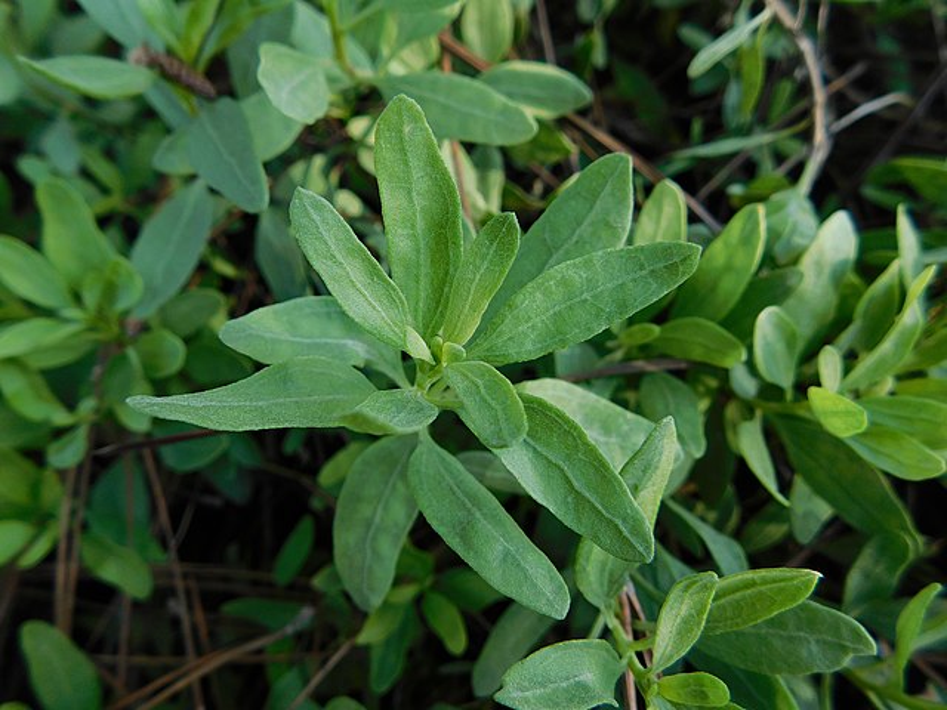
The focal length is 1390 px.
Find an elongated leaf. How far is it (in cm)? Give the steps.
Position in the image: (268, 397)
Edges: (132, 406), (372, 385)
Span in pixels = √((372 - 132)² + (406 - 385)²) = 241 px
Real span ≈ 4.5 cm
Distance = focal length · real span / span in pixels = 1390 · 4.5 / 241 = 26.0 cm
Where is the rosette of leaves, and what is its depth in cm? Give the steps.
Position in the image: (449, 363)
Edges: (373, 607), (422, 114)
Span in pixels = √((422 - 373)² + (607 - 114)²) = 495 px
Real span ≈ 9.3 cm
Distance = focal length · real span / span in pixels = 1390 · 9.3 / 495 = 26.1 cm
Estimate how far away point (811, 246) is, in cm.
32.7
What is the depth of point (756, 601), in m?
0.27
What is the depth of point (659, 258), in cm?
25.1
